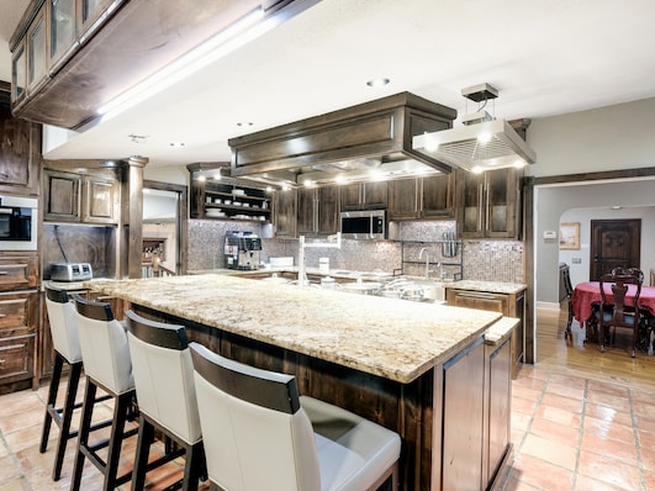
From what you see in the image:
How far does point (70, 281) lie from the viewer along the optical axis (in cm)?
364

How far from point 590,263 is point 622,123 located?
678cm

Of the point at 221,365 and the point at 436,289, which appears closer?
the point at 221,365

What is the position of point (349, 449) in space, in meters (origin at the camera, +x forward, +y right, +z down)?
(1.18, 0.07, 0.64)

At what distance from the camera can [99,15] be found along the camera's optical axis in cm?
136

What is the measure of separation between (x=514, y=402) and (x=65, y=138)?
4313 millimetres

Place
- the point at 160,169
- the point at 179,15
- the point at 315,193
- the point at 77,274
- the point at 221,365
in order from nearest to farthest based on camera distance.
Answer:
the point at 221,365 → the point at 179,15 → the point at 77,274 → the point at 160,169 → the point at 315,193

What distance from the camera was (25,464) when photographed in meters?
2.24

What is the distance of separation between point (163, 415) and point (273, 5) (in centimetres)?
156

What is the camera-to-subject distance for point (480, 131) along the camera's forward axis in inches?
72.1

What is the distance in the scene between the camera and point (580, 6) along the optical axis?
1584mm

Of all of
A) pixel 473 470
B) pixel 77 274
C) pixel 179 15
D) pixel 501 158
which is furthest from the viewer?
pixel 77 274

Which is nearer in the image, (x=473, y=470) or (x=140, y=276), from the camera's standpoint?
(x=473, y=470)

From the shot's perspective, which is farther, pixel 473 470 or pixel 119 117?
pixel 119 117

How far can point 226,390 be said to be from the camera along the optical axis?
990 mm

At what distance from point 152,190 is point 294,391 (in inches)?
177

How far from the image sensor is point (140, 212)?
4.22m

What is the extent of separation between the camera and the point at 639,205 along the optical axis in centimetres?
682

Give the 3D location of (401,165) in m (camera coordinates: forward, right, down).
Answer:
(2.51, 0.50, -0.54)

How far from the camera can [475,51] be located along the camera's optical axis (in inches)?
74.8

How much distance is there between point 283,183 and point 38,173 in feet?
7.57

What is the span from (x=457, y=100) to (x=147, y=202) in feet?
12.3

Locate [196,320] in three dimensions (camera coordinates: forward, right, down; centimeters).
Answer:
(166, -58, 33)
